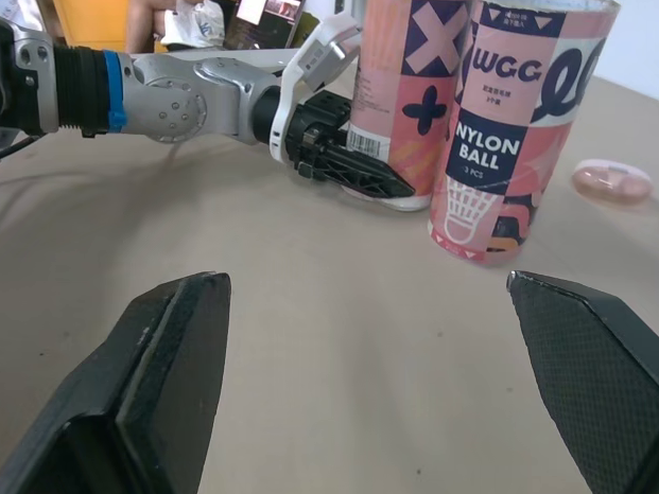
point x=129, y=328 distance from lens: 0.066 meters
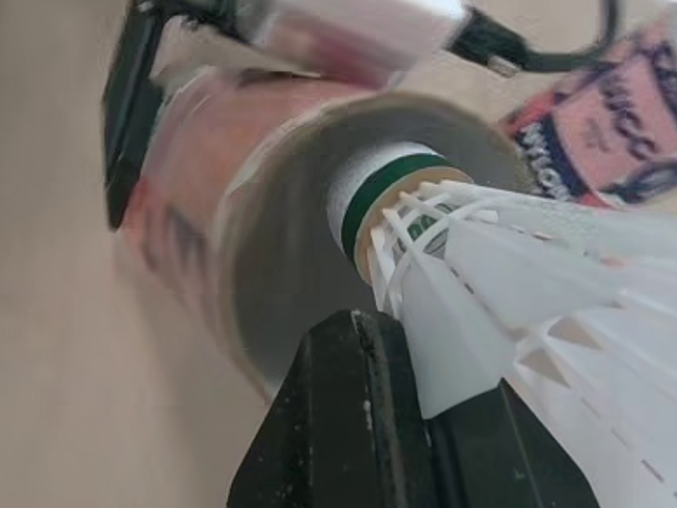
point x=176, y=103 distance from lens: 0.186 meters
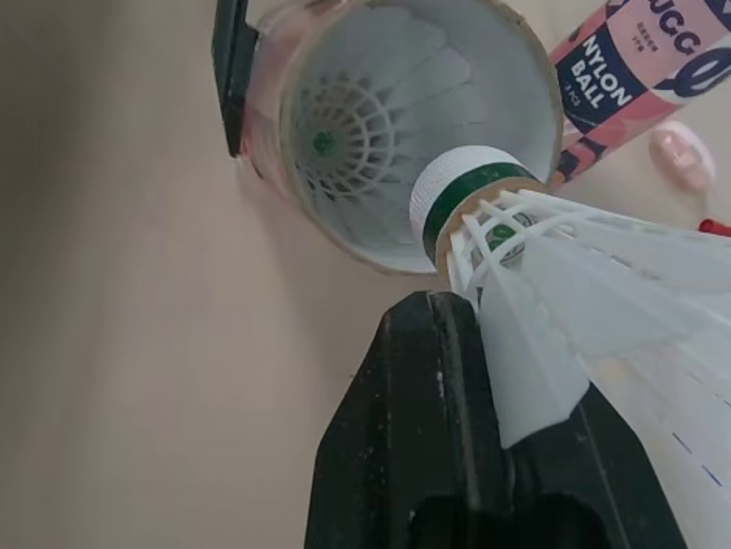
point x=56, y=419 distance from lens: 0.190 meters
